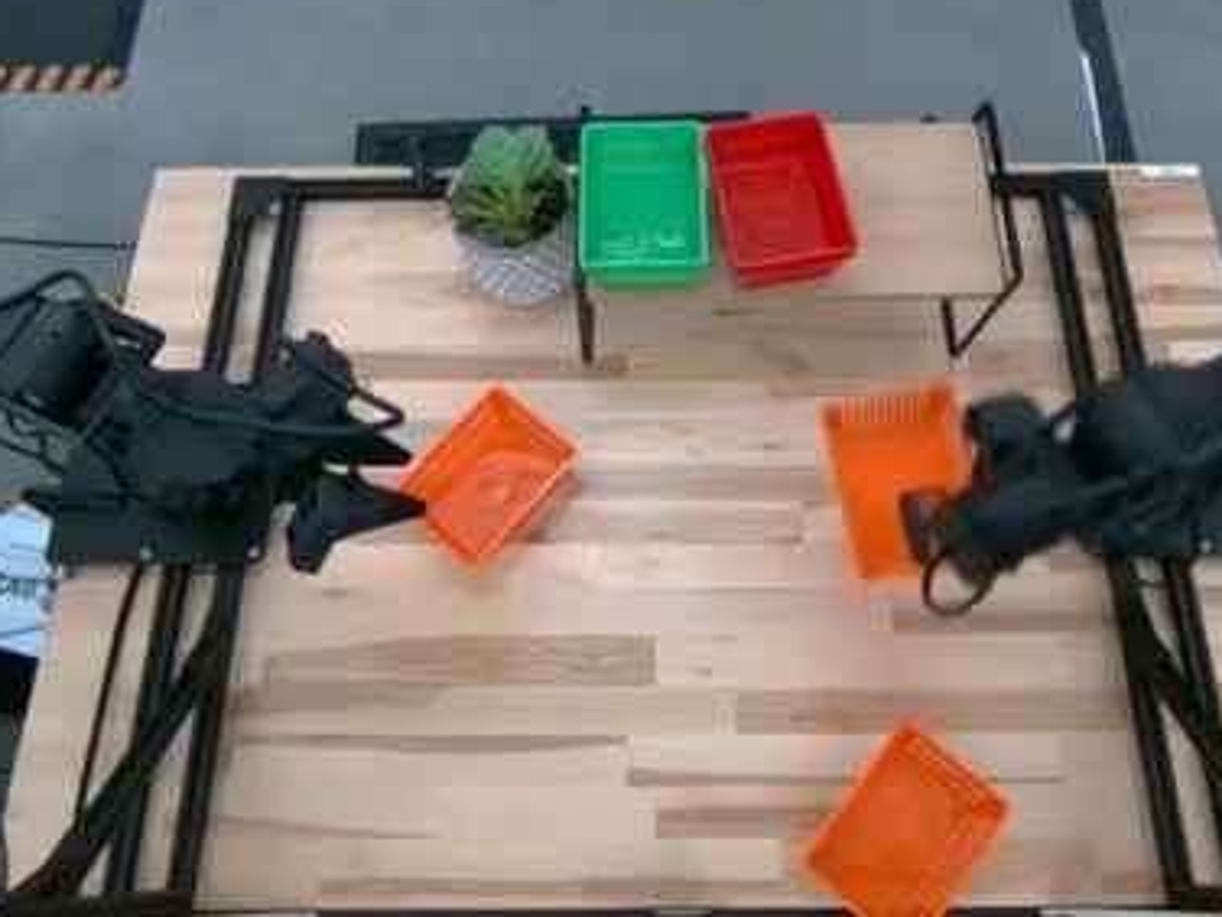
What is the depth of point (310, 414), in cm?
67.1
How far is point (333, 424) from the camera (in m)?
0.751
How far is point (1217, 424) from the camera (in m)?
0.603
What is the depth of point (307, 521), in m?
0.634
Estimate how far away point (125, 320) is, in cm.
62.6
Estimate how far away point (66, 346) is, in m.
0.609
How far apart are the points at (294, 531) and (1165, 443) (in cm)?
52.5
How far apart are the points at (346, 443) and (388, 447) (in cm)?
3.0
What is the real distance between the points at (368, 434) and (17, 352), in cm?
23.5
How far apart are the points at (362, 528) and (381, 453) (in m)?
0.078
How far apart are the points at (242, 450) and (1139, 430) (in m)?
0.550
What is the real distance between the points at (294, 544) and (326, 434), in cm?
12.8
